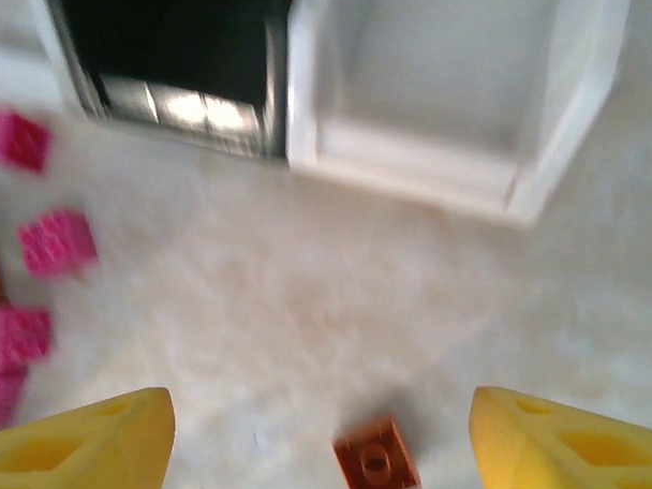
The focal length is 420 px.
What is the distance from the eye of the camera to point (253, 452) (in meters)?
0.221

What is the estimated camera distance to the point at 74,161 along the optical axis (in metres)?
0.264

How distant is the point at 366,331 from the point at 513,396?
0.141 m

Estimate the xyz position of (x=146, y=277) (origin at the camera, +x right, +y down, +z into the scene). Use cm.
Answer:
(-10.6, 1.9, 24.5)

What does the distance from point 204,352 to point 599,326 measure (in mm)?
206

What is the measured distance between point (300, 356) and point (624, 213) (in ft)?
0.599

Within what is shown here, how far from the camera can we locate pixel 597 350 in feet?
0.679

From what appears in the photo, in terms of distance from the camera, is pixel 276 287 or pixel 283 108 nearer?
pixel 283 108

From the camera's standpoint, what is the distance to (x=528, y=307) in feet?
0.703

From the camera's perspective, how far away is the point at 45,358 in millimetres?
245

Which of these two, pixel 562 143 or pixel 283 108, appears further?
pixel 283 108

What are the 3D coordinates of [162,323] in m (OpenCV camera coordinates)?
(-0.094, 0.045, 0.239)

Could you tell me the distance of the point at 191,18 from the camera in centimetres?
26.4

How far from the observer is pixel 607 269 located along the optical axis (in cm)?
21.2

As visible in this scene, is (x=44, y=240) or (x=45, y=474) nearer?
(x=45, y=474)

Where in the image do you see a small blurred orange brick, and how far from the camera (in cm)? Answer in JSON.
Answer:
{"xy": [376, 467], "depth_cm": 19.2}

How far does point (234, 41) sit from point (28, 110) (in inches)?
5.81

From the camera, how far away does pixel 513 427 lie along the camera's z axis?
0.075 meters
